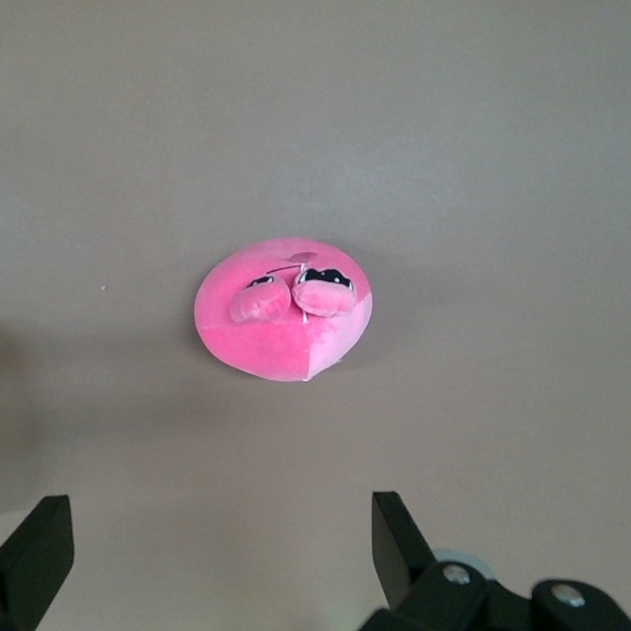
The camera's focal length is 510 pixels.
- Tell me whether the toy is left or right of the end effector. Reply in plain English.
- That's right.
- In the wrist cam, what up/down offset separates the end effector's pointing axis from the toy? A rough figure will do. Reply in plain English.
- Jog 2 centimeters up.
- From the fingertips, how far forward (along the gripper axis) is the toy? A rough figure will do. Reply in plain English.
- Around 31 centimeters to go.
